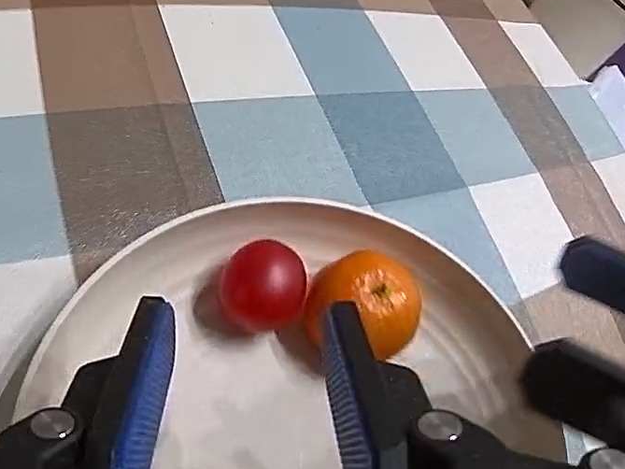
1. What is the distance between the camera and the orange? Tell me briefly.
Roughly 0.213 metres.
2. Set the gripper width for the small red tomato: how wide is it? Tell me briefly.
0.034 metres, roughly.
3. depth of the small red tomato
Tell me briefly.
Looks like 0.209 metres.
